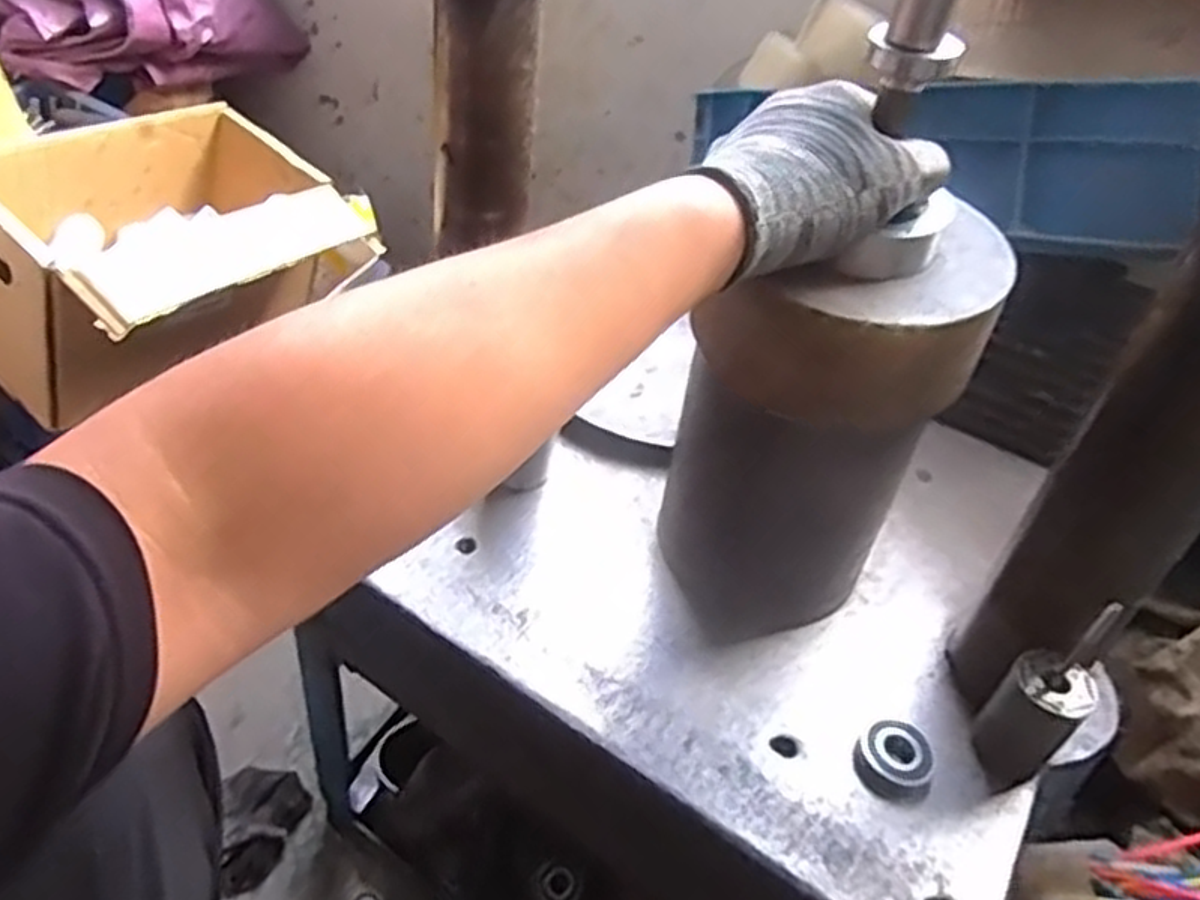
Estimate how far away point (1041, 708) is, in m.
0.48
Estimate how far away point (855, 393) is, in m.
0.49
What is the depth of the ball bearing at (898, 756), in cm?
52.6
